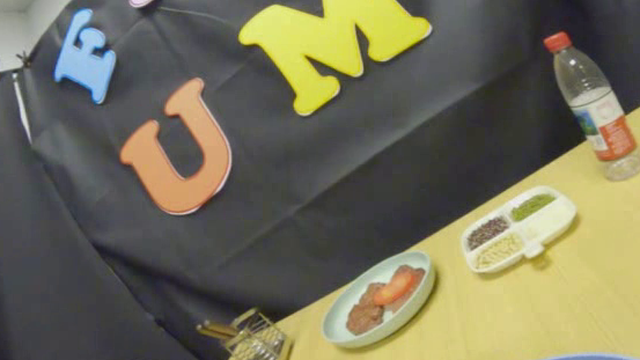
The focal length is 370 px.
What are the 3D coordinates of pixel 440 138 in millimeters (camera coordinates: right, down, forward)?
(249, -104, 754)

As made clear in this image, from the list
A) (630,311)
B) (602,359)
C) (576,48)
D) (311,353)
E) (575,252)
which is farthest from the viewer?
(576,48)

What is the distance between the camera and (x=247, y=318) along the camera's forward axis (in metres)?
0.64

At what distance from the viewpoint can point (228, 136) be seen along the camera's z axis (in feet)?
2.88

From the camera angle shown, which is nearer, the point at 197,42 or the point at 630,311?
the point at 630,311

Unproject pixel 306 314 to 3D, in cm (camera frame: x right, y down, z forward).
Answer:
(-4.0, 31.0, 72.2)

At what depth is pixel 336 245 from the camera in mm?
842

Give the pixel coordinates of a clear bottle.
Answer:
[595,107]

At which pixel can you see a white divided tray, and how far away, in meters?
[521,229], 0.439 meters

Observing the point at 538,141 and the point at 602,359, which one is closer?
the point at 602,359

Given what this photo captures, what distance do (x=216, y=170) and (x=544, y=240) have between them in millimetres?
738

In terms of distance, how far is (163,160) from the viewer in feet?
3.03

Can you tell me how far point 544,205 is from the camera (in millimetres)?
449

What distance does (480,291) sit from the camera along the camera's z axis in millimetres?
398

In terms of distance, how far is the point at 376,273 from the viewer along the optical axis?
61.9 centimetres

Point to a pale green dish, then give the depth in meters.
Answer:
(379, 299), 0.519 meters

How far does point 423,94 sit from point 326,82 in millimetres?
213

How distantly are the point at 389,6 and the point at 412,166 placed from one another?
42.3 cm

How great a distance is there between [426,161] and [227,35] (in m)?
0.60

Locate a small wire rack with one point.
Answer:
[255, 340]

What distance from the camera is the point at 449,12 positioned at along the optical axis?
705 mm
